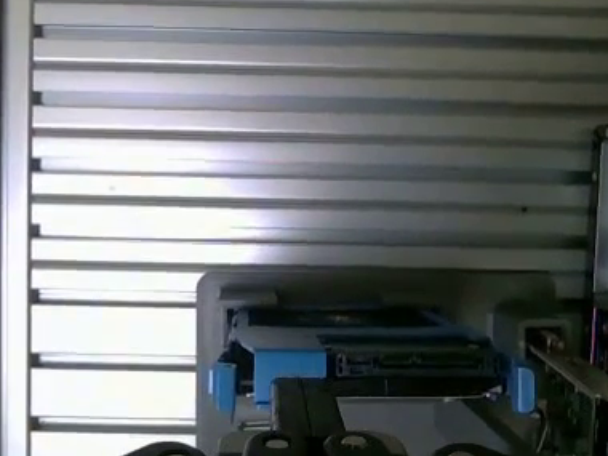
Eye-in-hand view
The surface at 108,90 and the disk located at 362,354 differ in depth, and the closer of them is the disk located at 362,354.
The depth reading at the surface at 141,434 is 38.2 cm.
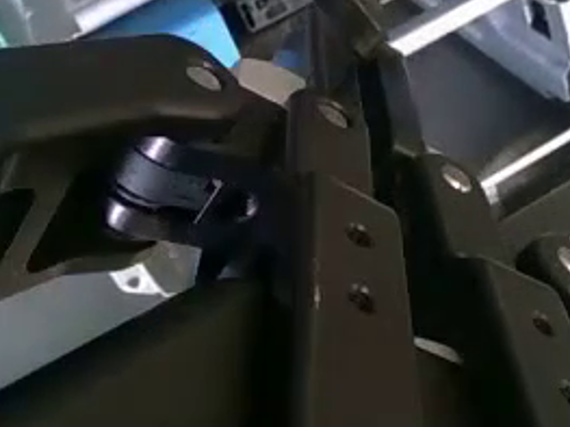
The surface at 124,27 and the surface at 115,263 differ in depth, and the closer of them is the surface at 115,263.
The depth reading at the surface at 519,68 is 24.0 cm.
